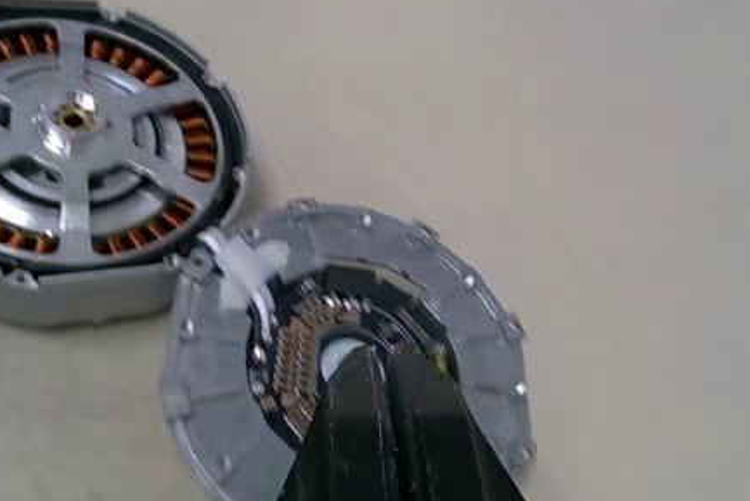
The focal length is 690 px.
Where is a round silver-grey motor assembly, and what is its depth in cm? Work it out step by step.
Location: (283, 295)
Opposite edges: (159, 387), (504, 312)
Apparent size = √((504 − 159)² + (387 − 312)²) = 353 px
Real size ≈ 7.5 cm
Distance = focal length × real size / apparent size = 690 × 7.5 / 353 = 14.7 cm
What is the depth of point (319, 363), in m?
0.136
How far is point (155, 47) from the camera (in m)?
0.181
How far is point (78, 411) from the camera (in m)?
0.154
